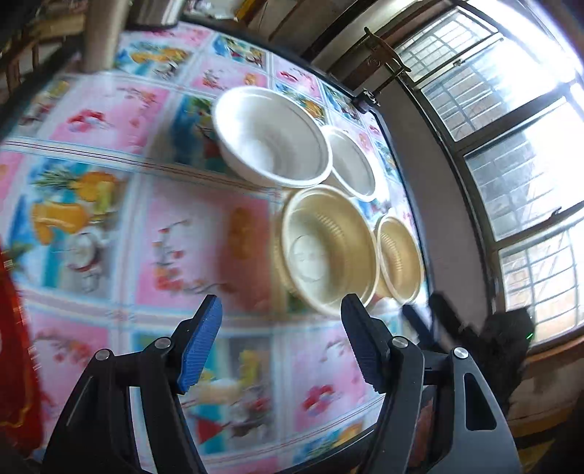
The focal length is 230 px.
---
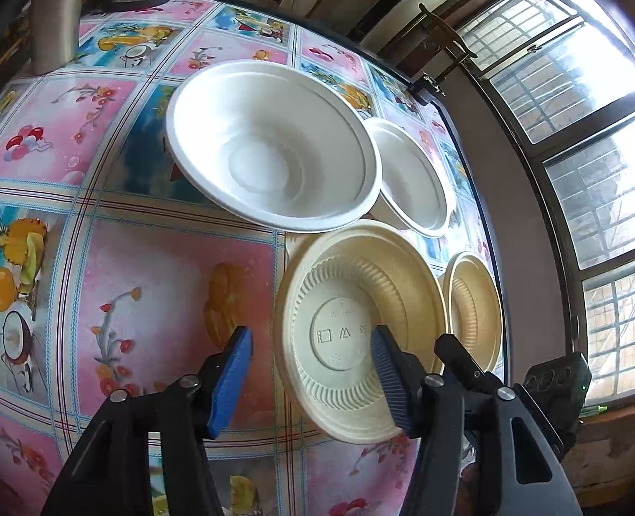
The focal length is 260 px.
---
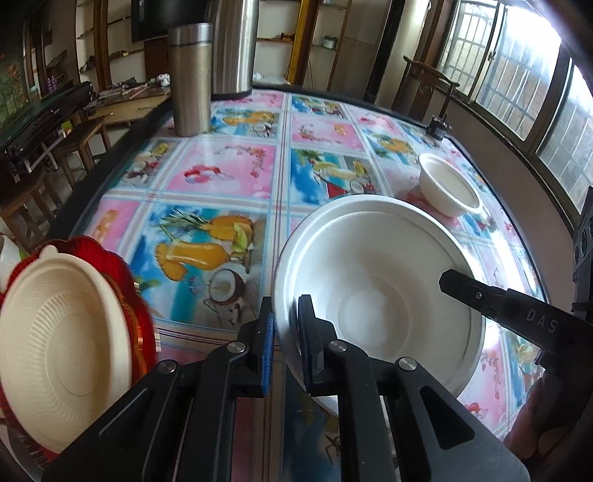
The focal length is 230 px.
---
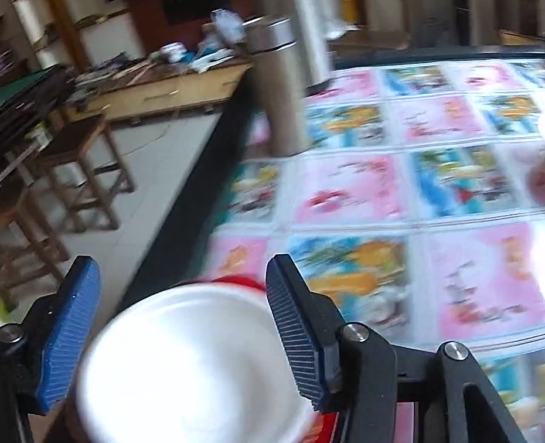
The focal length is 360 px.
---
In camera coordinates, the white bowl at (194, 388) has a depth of 23.7 centimeters.
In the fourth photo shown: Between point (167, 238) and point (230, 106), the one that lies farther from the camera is point (230, 106).
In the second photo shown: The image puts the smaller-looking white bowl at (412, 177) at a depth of 26.9 centimeters.
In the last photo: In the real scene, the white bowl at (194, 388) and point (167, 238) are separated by 21.5 centimeters, point to point.
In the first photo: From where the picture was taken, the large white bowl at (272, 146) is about 28.8 centimeters away.
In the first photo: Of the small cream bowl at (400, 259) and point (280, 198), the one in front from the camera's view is point (280, 198).
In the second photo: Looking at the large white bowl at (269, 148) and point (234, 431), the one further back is the large white bowl at (269, 148).
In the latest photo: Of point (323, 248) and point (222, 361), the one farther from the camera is point (323, 248).
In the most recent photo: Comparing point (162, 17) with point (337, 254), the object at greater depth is point (162, 17).
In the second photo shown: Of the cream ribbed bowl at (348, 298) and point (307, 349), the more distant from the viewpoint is the cream ribbed bowl at (348, 298).
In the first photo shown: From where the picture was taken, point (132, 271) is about 15.6 centimeters away.
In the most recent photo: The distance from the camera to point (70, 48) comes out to 236.9 centimeters.
